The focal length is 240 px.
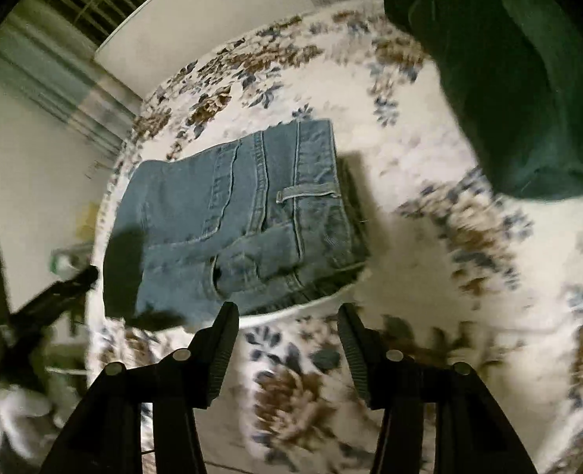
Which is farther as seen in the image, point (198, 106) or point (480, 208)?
point (198, 106)

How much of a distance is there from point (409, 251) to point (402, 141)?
0.156m

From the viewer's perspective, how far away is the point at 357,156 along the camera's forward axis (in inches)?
12.29

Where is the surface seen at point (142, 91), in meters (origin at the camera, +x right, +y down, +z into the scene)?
(-0.922, -0.921, 1.084)

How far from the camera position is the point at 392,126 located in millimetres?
305

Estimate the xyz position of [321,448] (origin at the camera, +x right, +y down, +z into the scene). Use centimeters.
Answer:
(4.1, 26.7, 21.5)

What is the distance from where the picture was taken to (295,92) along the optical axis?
0.398 m

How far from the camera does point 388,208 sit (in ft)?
0.913

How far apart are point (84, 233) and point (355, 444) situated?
1683 mm

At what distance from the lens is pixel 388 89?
32.5 cm

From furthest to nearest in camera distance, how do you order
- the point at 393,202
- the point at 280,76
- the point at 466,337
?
the point at 280,76
the point at 393,202
the point at 466,337

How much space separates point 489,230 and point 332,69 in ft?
1.282

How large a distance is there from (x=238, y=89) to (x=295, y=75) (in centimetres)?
14.9

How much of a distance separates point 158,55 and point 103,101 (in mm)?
443

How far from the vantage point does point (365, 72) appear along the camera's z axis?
0.353 metres

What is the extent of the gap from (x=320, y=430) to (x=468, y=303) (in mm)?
233

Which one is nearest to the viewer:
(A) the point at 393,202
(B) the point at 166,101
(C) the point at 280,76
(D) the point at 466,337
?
(D) the point at 466,337

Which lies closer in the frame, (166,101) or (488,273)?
(488,273)

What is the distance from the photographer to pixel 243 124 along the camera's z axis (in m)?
0.426

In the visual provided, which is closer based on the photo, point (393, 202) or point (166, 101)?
point (393, 202)

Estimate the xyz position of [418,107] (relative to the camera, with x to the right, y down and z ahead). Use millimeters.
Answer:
(196, -200, 294)

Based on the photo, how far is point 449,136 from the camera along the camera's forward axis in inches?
10.50

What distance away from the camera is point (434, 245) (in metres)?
0.245
